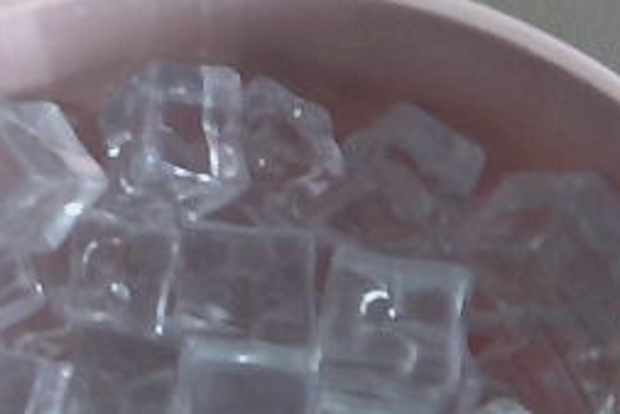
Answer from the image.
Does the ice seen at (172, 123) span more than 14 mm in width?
Yes

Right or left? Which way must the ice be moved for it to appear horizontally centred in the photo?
Right

